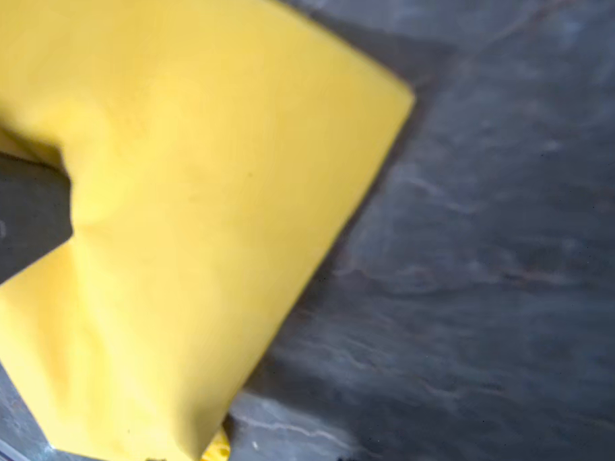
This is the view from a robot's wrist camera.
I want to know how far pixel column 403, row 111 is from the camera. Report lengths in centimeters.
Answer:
6.6cm
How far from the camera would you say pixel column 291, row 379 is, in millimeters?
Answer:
100mm
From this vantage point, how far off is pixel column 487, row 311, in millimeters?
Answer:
75mm
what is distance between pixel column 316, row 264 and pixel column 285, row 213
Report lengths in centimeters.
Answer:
1.0cm
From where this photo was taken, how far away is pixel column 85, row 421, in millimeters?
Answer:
126mm
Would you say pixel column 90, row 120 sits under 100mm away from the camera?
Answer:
Yes
